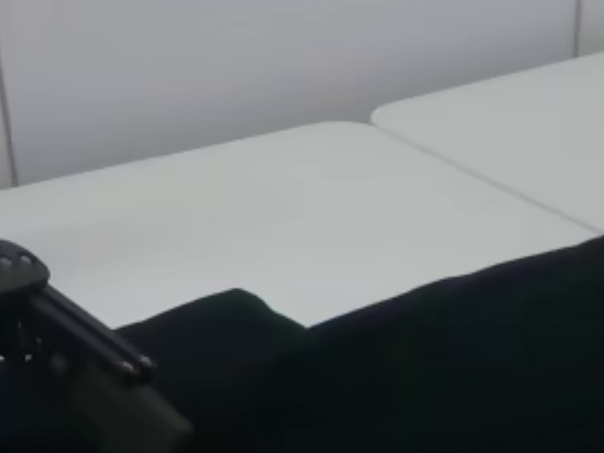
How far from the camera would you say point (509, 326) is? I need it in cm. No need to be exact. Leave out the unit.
58
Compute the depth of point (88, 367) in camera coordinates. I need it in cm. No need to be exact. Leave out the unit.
35
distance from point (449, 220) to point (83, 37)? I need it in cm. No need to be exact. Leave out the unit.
24
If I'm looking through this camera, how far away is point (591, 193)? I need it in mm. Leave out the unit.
714
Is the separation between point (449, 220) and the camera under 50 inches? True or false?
true
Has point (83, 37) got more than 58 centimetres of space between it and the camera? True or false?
true
